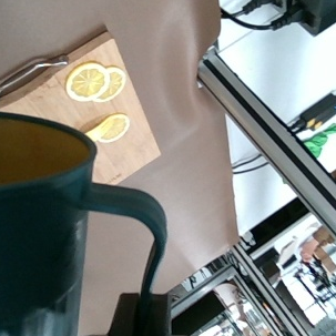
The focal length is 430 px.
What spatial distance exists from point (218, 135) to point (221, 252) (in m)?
0.929

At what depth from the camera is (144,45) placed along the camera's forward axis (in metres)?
0.576

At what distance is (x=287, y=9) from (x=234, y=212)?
0.900m

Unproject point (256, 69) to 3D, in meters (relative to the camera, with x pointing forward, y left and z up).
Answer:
(0.829, -0.171, 0.190)

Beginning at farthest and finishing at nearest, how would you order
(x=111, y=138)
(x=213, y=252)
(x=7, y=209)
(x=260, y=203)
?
(x=213, y=252), (x=260, y=203), (x=111, y=138), (x=7, y=209)

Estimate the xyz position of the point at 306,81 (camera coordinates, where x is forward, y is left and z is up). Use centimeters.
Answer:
(100.7, -32.6, 20.3)

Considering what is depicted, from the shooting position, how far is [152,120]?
71.7 cm

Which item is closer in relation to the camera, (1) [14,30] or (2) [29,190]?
(2) [29,190]

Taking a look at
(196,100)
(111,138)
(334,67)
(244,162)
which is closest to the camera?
(111,138)

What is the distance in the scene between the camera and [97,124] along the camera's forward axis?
2.064 feet

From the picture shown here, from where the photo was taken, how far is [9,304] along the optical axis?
0.383 feet

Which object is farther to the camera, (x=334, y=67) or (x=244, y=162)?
(x=244, y=162)

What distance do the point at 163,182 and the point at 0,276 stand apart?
84.4cm

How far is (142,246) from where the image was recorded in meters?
1.187

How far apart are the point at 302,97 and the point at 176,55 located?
54.0 cm

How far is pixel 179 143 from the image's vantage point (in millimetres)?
861

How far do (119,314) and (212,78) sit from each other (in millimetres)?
562

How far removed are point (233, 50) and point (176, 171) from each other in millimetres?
314

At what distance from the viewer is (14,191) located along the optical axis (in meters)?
0.106

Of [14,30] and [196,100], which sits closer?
[14,30]

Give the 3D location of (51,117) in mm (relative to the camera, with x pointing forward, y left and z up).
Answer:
(566, 153, 67)

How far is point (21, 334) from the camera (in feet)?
0.406

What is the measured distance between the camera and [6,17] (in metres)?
0.441
